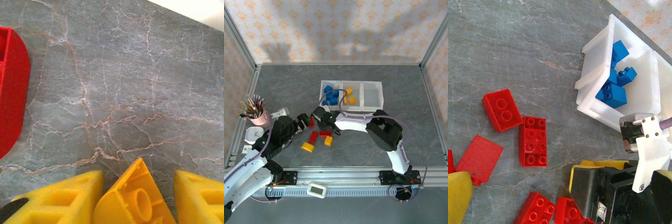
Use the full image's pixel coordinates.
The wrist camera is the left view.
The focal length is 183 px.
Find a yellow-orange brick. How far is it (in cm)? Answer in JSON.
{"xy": [132, 196], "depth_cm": 6.7}
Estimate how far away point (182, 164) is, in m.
0.099
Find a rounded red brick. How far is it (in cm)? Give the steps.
Pixel: (0, 93)
Endpoints: (8, 27), (8, 151)
Span in pixels = 151 − 27 = 124 px
True span ≈ 6.0 cm
Distance from the camera = focal length × true span / span in pixels = 183 × 6.0 / 124 = 8.9 cm
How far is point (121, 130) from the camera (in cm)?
10.0
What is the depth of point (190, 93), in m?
0.101
